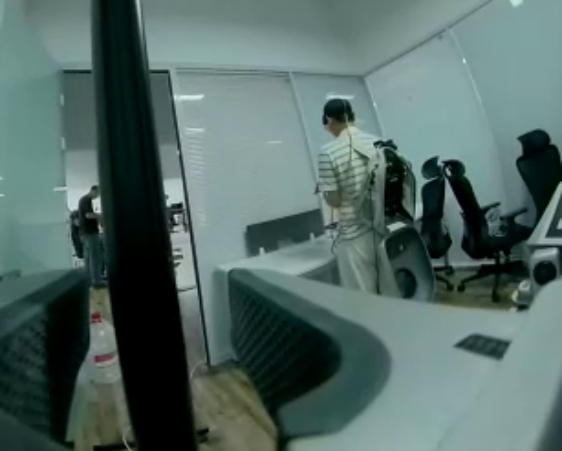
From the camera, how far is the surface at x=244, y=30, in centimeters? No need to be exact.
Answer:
206 cm
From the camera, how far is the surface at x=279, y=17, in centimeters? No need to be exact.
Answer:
232 cm
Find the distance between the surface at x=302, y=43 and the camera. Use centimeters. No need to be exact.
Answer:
249 cm
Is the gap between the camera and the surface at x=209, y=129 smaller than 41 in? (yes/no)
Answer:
no
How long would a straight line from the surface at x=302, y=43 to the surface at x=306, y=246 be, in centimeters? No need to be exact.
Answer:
194 cm
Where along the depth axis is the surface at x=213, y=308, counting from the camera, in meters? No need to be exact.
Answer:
1.99 m
